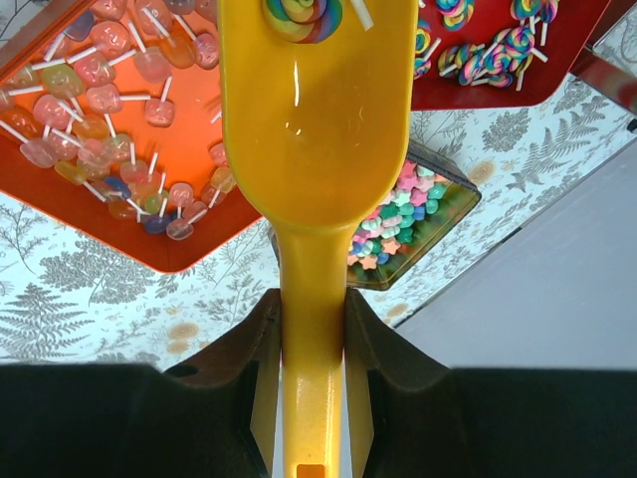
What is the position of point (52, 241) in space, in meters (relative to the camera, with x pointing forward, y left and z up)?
(0.348, 0.240, 0.002)

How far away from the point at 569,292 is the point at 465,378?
65.1 centimetres

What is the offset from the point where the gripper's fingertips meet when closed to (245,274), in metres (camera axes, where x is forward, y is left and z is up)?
(0.322, 0.087, -0.018)

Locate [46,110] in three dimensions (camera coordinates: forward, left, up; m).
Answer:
(0.259, 0.183, 0.089)

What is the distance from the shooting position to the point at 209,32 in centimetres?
26.0

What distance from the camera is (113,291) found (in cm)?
42.0

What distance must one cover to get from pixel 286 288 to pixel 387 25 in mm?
84

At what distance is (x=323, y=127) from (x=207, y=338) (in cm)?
48.6

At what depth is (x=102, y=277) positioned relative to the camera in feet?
1.312

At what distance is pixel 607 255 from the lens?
1.812 ft

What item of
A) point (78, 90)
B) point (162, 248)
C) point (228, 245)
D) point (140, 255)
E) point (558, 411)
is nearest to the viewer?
point (558, 411)

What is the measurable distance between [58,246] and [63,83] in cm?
16.5

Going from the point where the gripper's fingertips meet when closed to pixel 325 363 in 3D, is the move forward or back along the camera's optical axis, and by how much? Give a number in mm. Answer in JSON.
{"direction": "back", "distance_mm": 18}

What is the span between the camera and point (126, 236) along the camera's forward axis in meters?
0.321

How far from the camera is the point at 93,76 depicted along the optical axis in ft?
0.836

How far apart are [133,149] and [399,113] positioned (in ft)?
0.816

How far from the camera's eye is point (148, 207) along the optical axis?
0.335 metres

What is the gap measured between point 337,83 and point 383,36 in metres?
0.018

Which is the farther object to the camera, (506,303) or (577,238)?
(506,303)

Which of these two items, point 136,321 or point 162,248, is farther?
point 136,321

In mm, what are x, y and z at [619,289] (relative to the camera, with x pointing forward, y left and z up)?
(533, -415, -63)

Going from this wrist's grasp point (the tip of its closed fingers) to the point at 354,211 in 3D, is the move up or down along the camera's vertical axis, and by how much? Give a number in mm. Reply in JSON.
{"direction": "up", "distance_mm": 29}

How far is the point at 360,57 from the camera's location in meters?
0.115

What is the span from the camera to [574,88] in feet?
1.377

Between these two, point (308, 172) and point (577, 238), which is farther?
point (577, 238)

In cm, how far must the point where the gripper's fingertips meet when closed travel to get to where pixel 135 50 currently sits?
21.5

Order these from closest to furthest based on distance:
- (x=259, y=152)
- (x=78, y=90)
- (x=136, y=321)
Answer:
(x=259, y=152)
(x=78, y=90)
(x=136, y=321)
